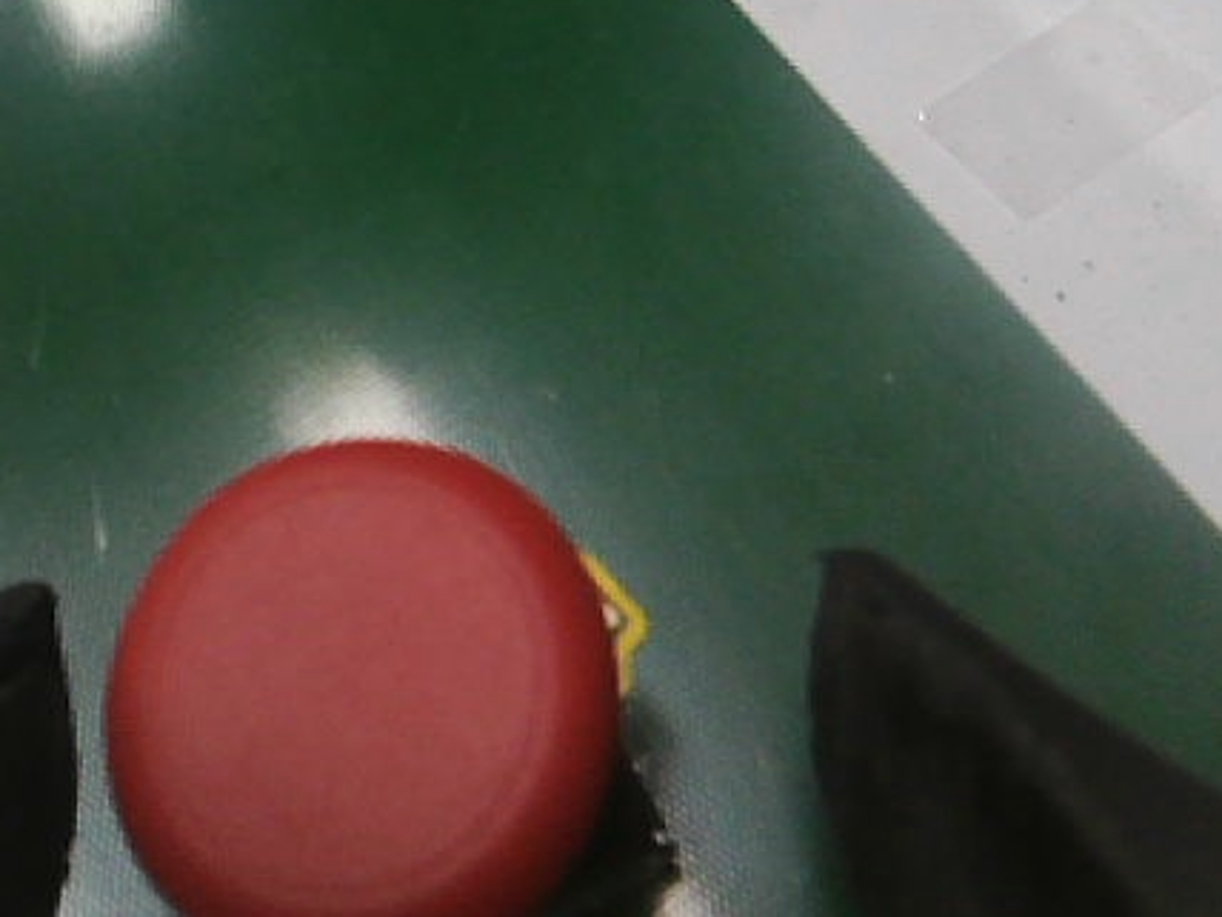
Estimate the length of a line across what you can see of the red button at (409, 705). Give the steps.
Real size ≈ 3.7 cm
Edges: (113, 765), (611, 665)
Size in the image = sqrt((611 - 113)^2 + (765 - 665)^2) = 508 px
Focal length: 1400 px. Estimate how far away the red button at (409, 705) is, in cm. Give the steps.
Distance from the camera = focal length * real size / size in the image = 1400 * 3.7 / 508 = 10.2 cm
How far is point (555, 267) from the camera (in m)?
0.197
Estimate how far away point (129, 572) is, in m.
0.186
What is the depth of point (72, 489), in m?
0.192
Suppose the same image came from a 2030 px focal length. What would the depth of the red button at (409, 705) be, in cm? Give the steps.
Distance from the camera = focal length * real size / size in the image = 2030 * 3.7 / 508 = 14.8 cm
